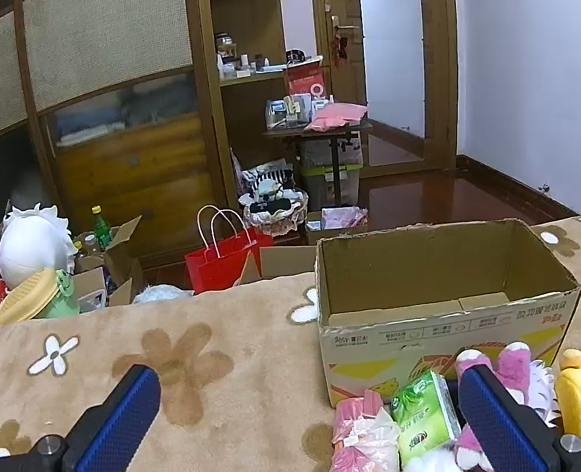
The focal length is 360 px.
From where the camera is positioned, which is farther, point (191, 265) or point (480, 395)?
point (191, 265)

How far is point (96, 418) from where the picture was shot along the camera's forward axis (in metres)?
0.07

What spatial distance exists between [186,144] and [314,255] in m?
0.74

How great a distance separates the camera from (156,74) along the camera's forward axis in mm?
1116

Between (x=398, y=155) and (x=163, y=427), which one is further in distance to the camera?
(x=398, y=155)

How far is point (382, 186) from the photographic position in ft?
6.74

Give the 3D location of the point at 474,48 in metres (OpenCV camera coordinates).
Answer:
(1.106, -1.192, 1.768)

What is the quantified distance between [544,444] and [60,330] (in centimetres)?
57.3

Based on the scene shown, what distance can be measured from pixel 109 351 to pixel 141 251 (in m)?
1.13

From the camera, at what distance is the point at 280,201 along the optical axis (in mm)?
1342

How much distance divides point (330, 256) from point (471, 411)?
0.30 metres

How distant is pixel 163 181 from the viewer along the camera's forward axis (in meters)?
1.37

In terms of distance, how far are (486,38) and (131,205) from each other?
2088 millimetres

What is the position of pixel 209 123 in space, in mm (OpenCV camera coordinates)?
(-294, -411, 1228)

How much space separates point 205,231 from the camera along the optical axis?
1.49 metres

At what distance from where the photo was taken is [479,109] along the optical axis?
6.236ft

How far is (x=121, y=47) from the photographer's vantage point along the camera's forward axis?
3.393 ft

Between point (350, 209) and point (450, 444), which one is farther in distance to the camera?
point (350, 209)

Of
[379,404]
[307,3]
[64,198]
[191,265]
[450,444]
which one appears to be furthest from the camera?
[307,3]

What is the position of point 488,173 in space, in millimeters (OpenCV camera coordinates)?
(1222, -413, 1949)

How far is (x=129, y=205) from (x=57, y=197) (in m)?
0.32

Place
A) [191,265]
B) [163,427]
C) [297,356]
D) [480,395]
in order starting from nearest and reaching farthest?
[480,395]
[163,427]
[297,356]
[191,265]

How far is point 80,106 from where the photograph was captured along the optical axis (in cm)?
117.7
